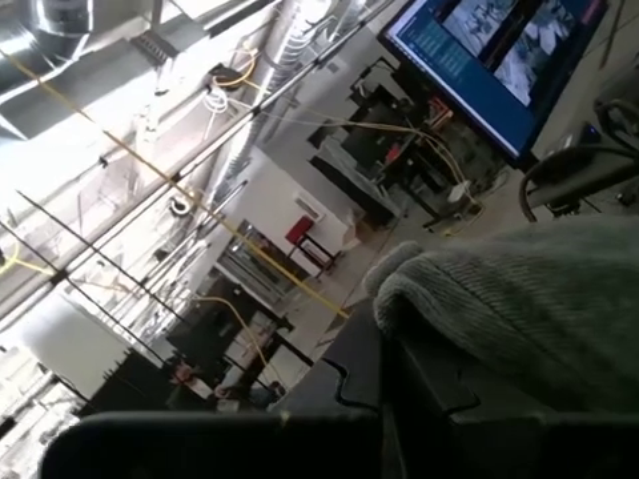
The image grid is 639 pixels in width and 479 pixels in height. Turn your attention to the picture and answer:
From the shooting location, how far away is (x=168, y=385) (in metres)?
3.116

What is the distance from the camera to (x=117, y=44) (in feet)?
9.402

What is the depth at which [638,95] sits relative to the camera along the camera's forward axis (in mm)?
414

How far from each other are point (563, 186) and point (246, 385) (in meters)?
2.331

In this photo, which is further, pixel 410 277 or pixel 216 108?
pixel 216 108

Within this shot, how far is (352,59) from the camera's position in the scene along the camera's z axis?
4.970 metres

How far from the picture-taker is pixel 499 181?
13.863ft

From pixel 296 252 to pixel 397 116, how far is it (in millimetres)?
2000

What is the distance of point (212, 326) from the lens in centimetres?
282.0

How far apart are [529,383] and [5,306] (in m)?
3.508

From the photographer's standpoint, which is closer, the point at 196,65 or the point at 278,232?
the point at 196,65

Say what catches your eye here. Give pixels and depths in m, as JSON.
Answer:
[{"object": "hat", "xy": [575, 319], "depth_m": 0.085}]

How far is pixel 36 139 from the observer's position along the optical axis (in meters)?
2.417

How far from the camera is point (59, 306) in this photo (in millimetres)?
3226

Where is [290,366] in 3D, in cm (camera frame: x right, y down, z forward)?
(-22.7, 102.4, 347.3)

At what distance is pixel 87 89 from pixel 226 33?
51.57 inches

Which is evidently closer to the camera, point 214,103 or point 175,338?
point 175,338

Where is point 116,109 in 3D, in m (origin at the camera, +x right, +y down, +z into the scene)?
(-1.363, -0.873, 2.956)
